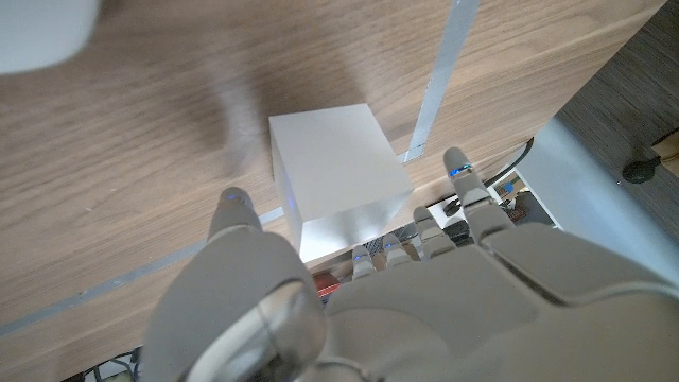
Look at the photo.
Tell me the distance from the viewpoint to point x=63, y=279.
=> 0.186 m
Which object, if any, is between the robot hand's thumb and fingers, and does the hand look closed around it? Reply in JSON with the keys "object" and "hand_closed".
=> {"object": "white cube", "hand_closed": false}
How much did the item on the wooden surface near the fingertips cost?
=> Can't tell from the photo.
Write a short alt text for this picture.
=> A grey robotic hand reaches towards a plain white block on a wood-grain table marked with strips of tape.
What's the depth of point x=370, y=115 in this frame?
=> 0.153 m
What's the depth to the white cube at x=338, y=169?
=> 0.128 m
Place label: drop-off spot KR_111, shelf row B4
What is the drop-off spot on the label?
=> KR_111
